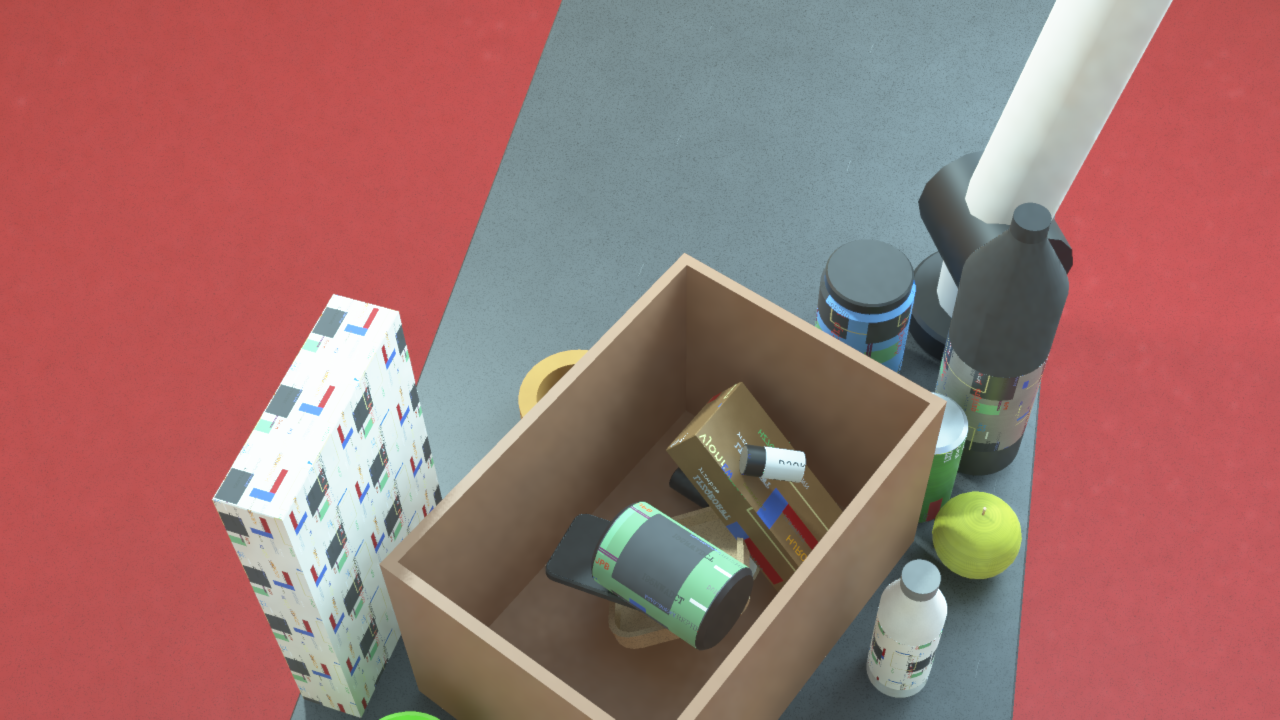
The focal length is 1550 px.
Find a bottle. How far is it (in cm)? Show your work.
Pixel: (907, 631)
Opposite edges: (876, 620), (939, 636)
Apparent span = sqrt((939 - 876)^2 + (636 - 620)^2) = 65 px
True span: about 5.1 cm
Distance from the camera = focal length * true span / apparent span = 1550 * 5.1 / 65 = 121.6 cm
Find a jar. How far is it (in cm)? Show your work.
Pixel: (868, 299)
Opposite edges: (819, 294), (911, 311)
Apparent span = sqrt((911 - 819)^2 + (311 - 294)^2) = 94 px
True span: about 8.4 cm
Distance from the camera = focal length * true span / apparent span = 1550 * 8.4 / 94 = 138.5 cm
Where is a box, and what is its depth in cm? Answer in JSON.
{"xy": [750, 501], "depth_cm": 129.6}
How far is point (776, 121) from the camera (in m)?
1.73
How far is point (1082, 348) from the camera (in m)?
2.66
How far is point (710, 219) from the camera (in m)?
1.65
